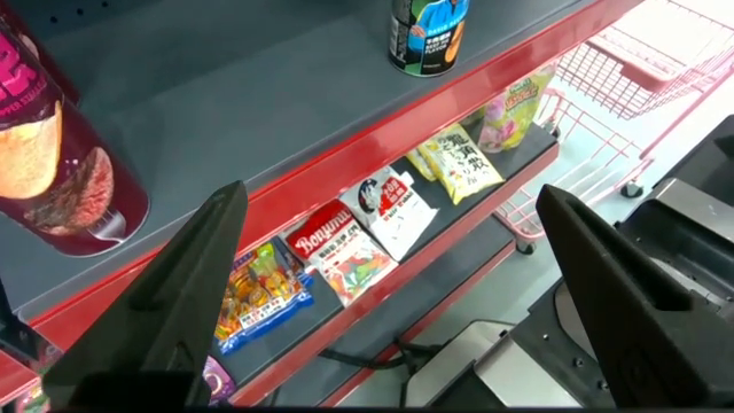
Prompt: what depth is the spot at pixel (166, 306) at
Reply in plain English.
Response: Roughly 77 mm from the viewpoint.

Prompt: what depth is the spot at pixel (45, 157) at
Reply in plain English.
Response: Roughly 185 mm from the viewpoint.

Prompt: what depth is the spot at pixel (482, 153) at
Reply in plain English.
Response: Roughly 858 mm from the viewpoint.

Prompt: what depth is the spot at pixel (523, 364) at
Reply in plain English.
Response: Roughly 322 mm from the viewpoint.

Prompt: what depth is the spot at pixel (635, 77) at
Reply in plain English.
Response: Roughly 711 mm from the viewpoint.

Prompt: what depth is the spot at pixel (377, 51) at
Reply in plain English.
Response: Roughly 370 mm from the viewpoint.

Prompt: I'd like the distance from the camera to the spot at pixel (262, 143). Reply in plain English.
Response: Depth: 300 mm.

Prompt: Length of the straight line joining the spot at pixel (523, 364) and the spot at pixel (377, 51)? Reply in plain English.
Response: approx 320 mm

